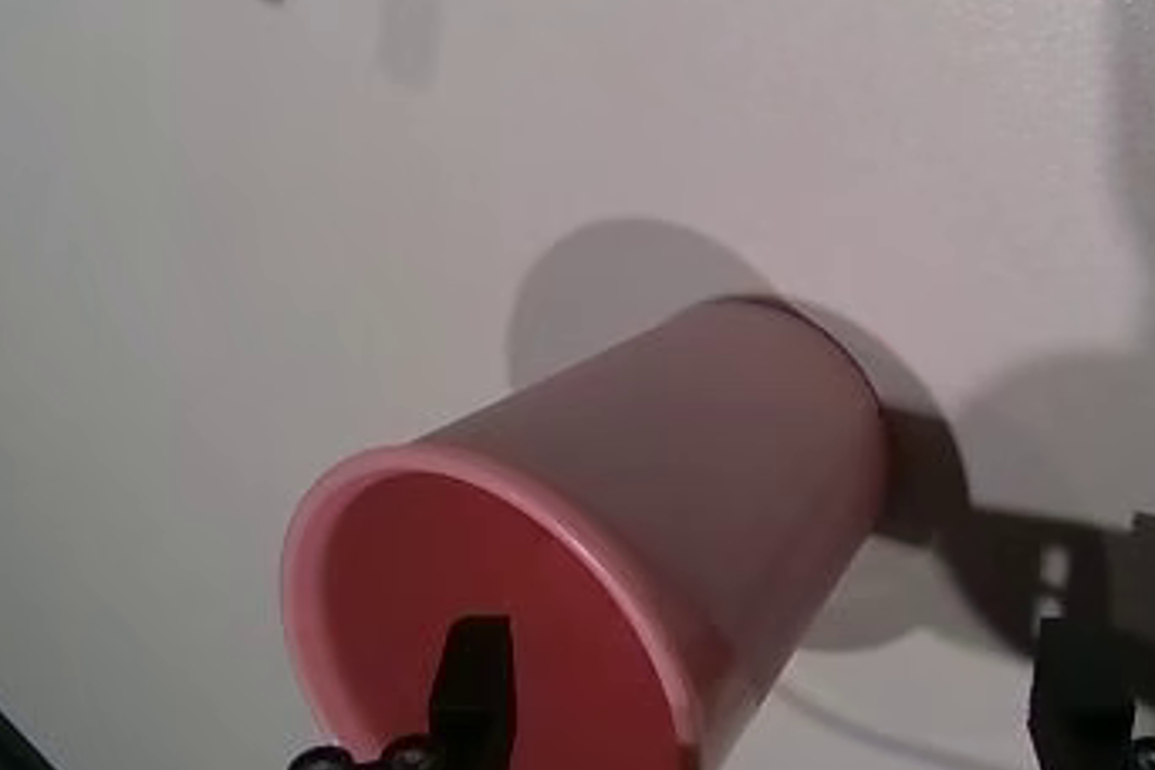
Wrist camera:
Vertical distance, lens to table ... 0.192 metres.
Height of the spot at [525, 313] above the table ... 0.000 metres.
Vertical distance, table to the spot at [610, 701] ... 0.056 metres.
